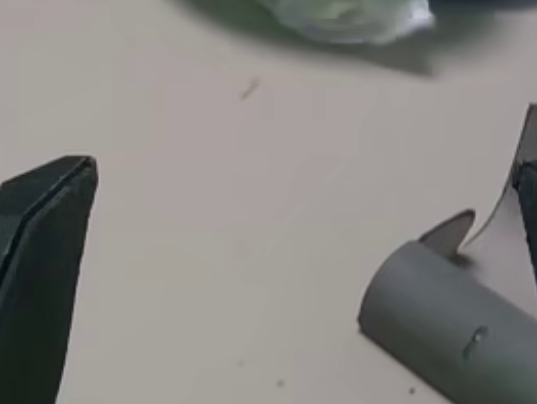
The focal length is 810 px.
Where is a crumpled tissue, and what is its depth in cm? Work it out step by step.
Position in the image: (343, 1)
Edge pixels: (261, 3), (427, 3)
Size in the image = 427 - 261 = 166 px
True size ≈ 8.5 cm
Distance = focal length × true size / size in the image = 810 × 8.5 / 166 = 41.5 cm
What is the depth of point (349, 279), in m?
0.257
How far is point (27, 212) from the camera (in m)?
0.103
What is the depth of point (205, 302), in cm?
24.0
